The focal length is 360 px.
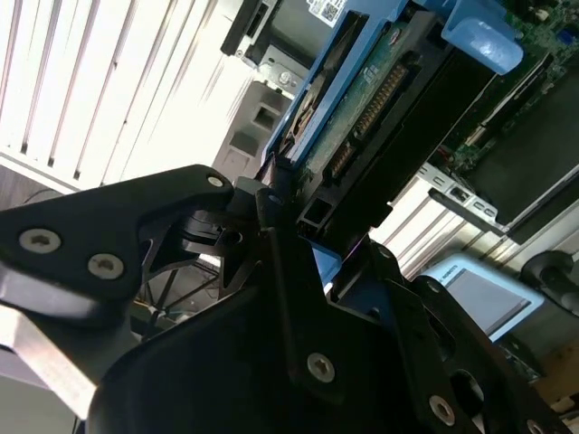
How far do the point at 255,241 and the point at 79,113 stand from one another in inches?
20.19

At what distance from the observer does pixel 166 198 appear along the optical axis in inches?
3.68

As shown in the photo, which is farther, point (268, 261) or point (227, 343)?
point (268, 261)

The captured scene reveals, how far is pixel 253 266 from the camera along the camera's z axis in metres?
0.10

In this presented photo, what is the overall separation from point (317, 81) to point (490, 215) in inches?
10.80

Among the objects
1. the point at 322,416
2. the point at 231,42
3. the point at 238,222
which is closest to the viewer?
the point at 322,416

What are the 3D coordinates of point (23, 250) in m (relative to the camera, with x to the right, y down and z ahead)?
(-0.047, 0.006, 0.063)

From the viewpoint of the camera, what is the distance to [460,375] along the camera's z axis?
0.10 metres

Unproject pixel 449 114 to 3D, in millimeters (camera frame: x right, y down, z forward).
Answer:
(48, -30, 105)

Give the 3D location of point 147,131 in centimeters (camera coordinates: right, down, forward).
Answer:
(-20.0, -12.0, 51.2)

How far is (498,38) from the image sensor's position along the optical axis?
90 millimetres

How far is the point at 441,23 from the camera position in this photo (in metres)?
0.10

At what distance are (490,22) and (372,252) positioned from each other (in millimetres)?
73

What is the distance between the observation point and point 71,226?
0.237 ft

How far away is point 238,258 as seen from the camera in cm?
11.1

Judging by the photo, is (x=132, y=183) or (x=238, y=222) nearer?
(x=132, y=183)

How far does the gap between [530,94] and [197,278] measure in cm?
157.2

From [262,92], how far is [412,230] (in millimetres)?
322

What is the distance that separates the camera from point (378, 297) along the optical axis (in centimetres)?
10.2

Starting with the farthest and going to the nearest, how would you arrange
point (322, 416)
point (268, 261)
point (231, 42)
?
point (231, 42) → point (268, 261) → point (322, 416)

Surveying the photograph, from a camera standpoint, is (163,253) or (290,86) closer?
(163,253)

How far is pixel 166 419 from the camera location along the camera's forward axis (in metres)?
0.05

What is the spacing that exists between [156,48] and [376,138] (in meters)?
0.43
